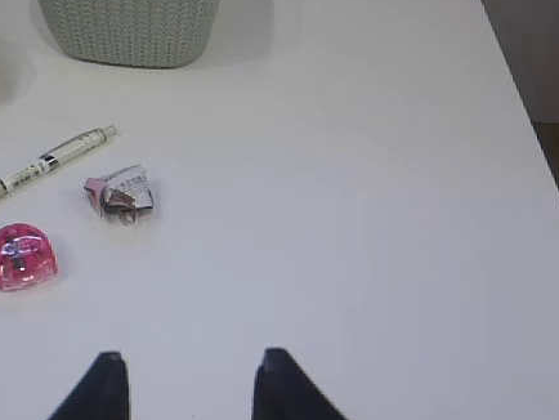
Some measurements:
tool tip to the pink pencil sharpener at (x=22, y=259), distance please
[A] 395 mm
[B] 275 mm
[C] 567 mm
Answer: [B] 275 mm
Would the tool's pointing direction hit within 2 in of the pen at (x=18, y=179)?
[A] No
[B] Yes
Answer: [A] No
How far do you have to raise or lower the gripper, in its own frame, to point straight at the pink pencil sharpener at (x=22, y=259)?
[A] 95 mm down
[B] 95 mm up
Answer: [A] 95 mm down
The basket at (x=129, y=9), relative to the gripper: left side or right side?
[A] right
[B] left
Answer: [B] left
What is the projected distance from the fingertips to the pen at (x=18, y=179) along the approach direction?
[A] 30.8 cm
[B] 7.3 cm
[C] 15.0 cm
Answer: [A] 30.8 cm
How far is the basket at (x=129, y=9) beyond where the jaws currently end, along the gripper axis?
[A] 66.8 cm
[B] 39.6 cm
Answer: [B] 39.6 cm
